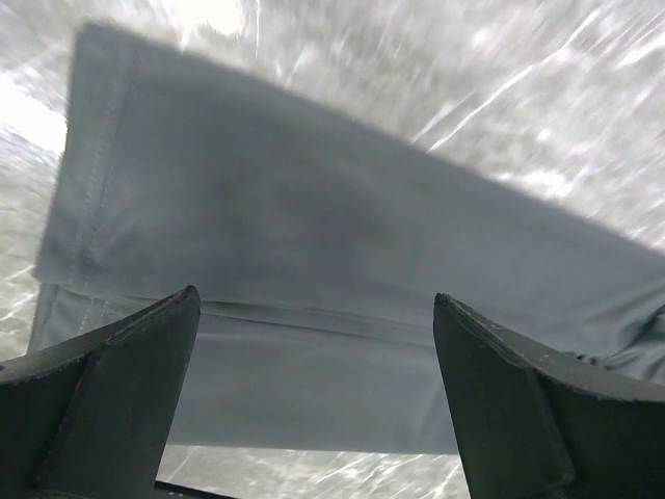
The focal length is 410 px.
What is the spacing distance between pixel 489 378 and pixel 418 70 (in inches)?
6.52

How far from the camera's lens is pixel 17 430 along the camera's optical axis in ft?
0.211

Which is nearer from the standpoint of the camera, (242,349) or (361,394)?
(242,349)

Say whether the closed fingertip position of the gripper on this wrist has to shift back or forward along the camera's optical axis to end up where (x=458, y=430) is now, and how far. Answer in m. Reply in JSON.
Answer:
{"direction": "back", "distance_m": 0.031}

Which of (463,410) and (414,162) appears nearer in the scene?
(463,410)

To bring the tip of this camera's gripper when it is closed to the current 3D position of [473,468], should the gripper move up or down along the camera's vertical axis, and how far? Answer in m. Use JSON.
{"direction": "down", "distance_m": 0.039}

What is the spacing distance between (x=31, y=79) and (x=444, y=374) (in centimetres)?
19.3

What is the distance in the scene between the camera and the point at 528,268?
287mm

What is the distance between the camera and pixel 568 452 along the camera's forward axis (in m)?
0.064

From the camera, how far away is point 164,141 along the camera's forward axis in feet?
0.604

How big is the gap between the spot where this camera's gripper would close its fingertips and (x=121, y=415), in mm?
72

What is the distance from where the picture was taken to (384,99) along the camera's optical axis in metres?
0.207

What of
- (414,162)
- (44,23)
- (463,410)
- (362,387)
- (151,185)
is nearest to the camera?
(463,410)

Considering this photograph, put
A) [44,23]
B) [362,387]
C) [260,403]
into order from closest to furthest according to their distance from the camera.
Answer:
[44,23], [260,403], [362,387]

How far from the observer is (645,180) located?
28.8cm

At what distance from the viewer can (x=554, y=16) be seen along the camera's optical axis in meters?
0.217

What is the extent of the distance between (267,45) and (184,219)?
0.297 ft

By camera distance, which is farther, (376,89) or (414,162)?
(414,162)

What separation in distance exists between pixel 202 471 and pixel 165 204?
18.6 cm

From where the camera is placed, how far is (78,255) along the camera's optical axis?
0.630ft

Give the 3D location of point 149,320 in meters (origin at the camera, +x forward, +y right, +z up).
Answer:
(0.110, -0.050, -0.019)

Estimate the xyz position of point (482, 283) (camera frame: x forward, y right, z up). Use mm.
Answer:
(279, 104, -21)

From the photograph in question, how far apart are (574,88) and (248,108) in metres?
0.192

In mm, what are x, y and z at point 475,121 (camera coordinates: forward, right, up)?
(228, 81, 74)

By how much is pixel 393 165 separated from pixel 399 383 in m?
0.158

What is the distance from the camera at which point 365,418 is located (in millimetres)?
297

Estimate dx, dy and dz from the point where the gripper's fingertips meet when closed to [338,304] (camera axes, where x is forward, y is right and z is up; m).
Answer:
(0.099, 0.010, -0.014)
